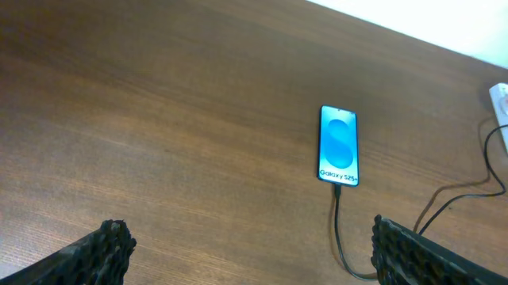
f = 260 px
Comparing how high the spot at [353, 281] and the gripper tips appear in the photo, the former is lower.
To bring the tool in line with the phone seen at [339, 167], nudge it right.
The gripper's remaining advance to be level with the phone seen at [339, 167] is 0.320 metres.
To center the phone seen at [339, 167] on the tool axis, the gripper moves 0.150 metres to the right and 0.167 metres down.
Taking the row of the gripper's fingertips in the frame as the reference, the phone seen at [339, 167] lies above it.
